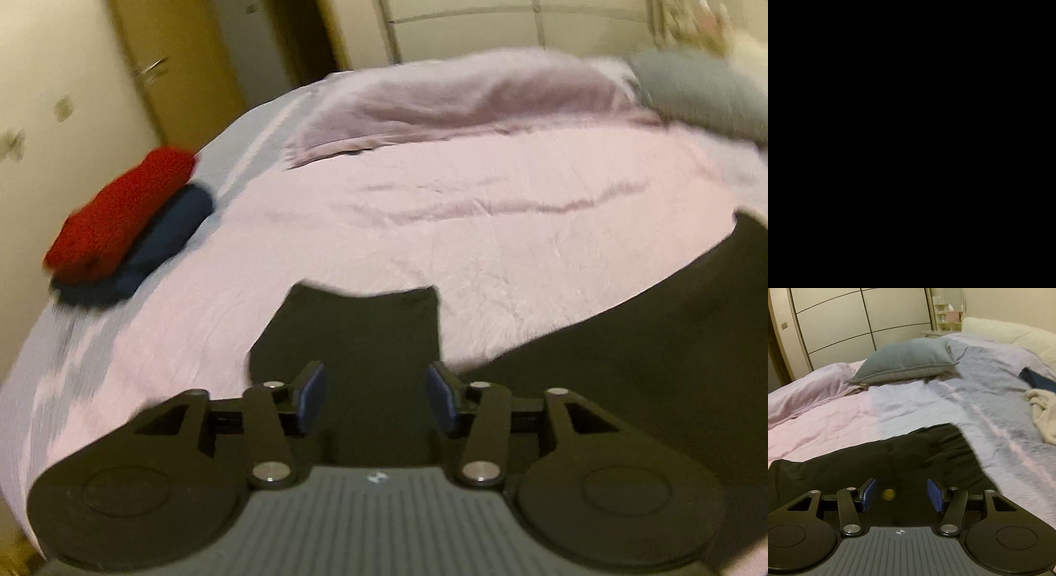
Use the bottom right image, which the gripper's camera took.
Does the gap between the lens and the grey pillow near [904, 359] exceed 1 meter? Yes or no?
no
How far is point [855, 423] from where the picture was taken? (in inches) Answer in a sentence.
The estimated depth of point [855, 423] from the camera is 18.7 inches.
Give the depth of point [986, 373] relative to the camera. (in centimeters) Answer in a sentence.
The z-distance from the camera to point [986, 373] is 56.6 centimeters.
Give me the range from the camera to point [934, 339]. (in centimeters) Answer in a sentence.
Measured from the camera, point [934, 339] is 67.6 centimeters away.
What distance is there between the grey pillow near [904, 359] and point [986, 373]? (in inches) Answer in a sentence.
Going straight from the grey pillow near [904, 359] to point [986, 373] covers 12.6 inches.
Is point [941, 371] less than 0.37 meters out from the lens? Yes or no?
no
